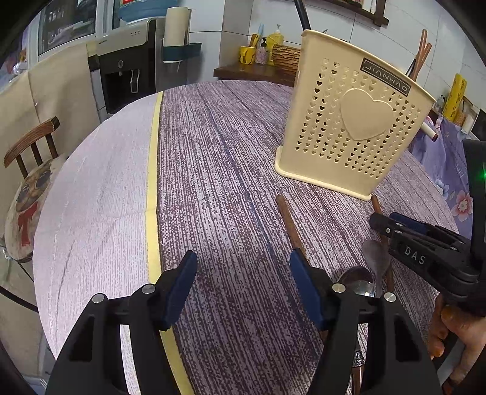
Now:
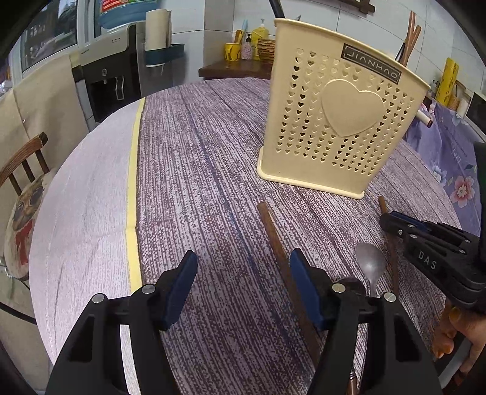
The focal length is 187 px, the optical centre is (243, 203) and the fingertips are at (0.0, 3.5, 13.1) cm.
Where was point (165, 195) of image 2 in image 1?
[186, 182]
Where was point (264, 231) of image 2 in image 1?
[282, 222]
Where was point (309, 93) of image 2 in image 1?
[330, 98]
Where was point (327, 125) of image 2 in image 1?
[343, 129]
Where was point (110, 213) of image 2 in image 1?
[129, 195]
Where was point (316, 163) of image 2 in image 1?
[330, 163]
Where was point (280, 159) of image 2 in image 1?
[298, 157]
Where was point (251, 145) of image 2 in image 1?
[269, 144]
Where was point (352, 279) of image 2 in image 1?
[361, 270]
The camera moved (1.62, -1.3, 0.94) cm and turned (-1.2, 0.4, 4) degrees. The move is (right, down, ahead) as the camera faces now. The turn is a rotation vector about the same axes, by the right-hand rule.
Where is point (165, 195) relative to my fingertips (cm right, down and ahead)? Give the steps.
Same point in image 1: (186, 182)
Lens distortion: too large to triangulate
Depth ≈ 16.7 cm
Right of the camera ≈ -7.5 cm
Down from the camera ≈ -0.8 cm
From the fingertips = (right, down, depth) - fingertips = (-7.5, -0.8, 16.7) - (0.0, 3.5, 13.1) = (-7.5, -4.3, 3.6) cm
Would the fingertips close on that exact spot? no
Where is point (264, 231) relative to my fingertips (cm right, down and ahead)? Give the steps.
Same point in image 1: (282, 222)
Lens distortion: small
With the camera's turn undone = (282, 222) rotated by (1.2, -0.4, -4) degrees = (282, 215)
Parallax in x = 282 - 264 = 18 px
Pixels from centre = 282 - 243 = 39 px
Depth = (focal length * move right - pixels from centre * move ahead) / parallax = (187 * 1.62 - 39 * 0.94) / 18 = (302.94 - 36.66) / 18 = 266.28 / 18 = 14.8 cm
Right of the camera = (x - centre x) * depth / focal length = (264 - 243) * 14.8 / 187 = 1.7 cm
Down from the camera = (y - centre y) * depth / focal length = (231 - 203) * 14.8 / 187 = 2.2 cm
From the fingertips = (right, down, depth) - fingertips = (1.7, 2.2, 14.8) - (0.0, 3.5, 13.1) = (1.7, -1.3, 1.7) cm
Would the fingertips close on that exact spot? no
